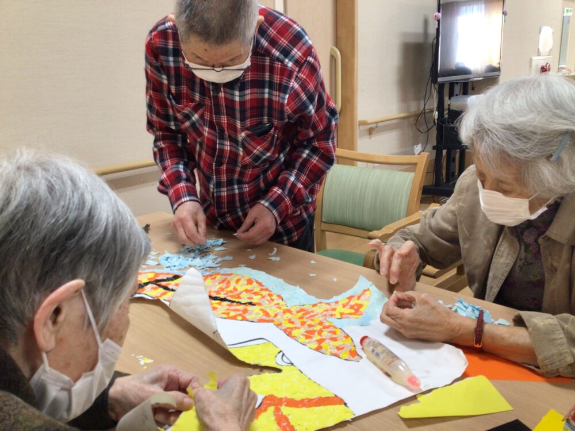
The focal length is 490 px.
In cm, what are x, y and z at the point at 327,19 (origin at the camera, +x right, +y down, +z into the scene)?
(32, -157, 388)

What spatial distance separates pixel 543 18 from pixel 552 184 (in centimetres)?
649

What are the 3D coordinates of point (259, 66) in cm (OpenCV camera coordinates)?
(-9, -49, 160)

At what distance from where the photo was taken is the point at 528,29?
6.11 m

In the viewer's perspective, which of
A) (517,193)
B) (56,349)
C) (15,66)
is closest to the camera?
(56,349)

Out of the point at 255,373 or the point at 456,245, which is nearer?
the point at 255,373

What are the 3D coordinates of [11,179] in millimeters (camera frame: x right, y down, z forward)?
(-360, -48, 632)

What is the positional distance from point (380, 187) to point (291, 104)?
86 cm

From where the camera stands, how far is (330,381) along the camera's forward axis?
1.00 meters

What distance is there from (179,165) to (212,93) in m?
0.30

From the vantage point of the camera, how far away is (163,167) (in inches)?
70.2

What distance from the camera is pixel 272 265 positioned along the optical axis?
1.58 m

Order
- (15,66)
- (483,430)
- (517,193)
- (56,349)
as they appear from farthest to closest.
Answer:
(15,66) → (517,193) → (483,430) → (56,349)

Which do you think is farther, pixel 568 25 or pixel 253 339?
pixel 568 25

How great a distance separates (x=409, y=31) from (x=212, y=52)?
3812 millimetres

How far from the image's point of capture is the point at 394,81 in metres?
4.64

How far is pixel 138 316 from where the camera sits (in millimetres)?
1292

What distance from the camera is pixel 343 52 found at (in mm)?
3982

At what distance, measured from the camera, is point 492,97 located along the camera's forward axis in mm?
1245

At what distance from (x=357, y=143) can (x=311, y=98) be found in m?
2.74

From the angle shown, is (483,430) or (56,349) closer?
(56,349)

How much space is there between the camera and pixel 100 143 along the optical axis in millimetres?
2605

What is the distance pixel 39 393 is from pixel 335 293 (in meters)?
0.84
